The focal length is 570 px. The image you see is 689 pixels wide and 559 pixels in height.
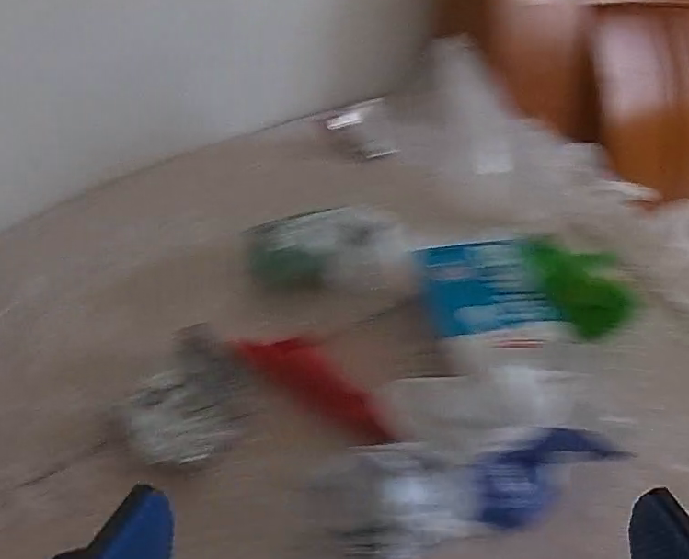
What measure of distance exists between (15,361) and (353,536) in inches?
10.67

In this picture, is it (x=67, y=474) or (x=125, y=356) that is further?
(x=125, y=356)

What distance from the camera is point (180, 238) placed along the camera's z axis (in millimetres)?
438

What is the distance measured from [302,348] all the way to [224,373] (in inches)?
2.14

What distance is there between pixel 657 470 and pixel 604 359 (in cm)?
8.3

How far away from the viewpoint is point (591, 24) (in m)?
0.56

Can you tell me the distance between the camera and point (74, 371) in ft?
1.12

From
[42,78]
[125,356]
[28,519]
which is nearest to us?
[28,519]

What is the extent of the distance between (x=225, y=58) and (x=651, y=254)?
0.42 metres

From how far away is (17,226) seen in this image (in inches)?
18.91

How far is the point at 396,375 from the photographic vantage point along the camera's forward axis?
1.069 feet

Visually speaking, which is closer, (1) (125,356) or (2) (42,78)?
(1) (125,356)

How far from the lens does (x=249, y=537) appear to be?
0.839 feet

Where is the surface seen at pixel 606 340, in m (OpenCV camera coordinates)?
(0.168, 0.037, 0.337)

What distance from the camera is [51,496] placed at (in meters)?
0.27

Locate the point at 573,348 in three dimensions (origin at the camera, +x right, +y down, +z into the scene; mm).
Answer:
(143, 42, 333)

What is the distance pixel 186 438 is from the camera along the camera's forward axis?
30.1cm

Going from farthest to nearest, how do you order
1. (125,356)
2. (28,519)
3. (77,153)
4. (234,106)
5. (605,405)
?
(234,106) > (77,153) > (125,356) > (605,405) > (28,519)

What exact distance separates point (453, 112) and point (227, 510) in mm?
316

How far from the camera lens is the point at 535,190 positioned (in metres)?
0.41

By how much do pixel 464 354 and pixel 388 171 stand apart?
0.25 m

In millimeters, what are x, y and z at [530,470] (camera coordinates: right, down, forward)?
(87, 89, 246)

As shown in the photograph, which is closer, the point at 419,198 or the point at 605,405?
the point at 605,405
